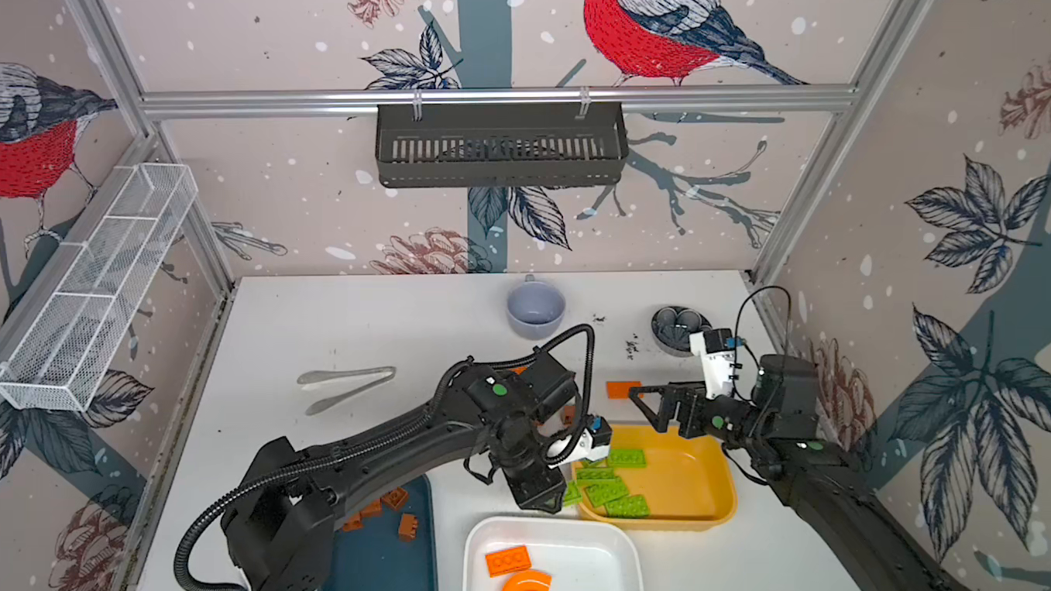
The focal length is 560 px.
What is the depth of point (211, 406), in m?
1.048
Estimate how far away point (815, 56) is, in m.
0.920
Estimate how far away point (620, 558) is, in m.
0.833
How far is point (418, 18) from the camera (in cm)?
90.0
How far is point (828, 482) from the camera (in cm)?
56.7
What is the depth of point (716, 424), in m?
0.736
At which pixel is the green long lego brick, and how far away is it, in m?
(636, 504), 0.898 m
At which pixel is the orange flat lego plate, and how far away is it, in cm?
(514, 558), 84.4 cm
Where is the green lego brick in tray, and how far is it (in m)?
(600, 496), 0.904 m
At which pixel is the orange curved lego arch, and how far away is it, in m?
(534, 582), 0.828 m
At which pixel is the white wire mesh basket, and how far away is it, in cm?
(94, 309), 77.6 cm
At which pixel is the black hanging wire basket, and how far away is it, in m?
(435, 146), 1.104 m
